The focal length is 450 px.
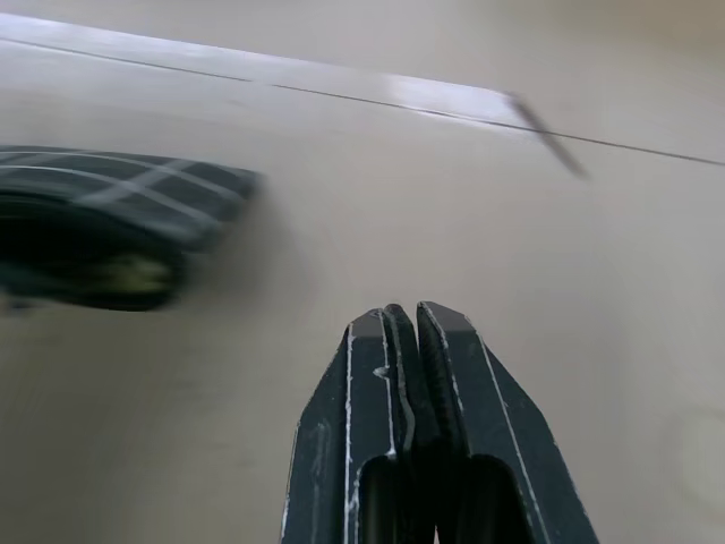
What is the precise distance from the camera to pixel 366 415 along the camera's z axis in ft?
0.198

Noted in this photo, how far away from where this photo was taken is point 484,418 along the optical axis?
0.060 metres

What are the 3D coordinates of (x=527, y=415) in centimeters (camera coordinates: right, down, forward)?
(2.4, 2.0, 6.2)

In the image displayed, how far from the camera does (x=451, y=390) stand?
6.4 centimetres

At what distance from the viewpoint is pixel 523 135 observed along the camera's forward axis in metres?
0.235

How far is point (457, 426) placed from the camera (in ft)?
0.197

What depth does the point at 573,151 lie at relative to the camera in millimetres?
231

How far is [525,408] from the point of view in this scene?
2.47 inches

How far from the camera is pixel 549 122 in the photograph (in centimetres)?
23.8

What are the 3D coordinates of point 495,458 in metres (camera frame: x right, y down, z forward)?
(0.018, 0.023, 0.056)

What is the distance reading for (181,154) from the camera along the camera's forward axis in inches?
8.90

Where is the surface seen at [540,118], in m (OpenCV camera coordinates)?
(0.100, -0.084, 0.239)

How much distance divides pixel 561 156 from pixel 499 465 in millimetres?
212
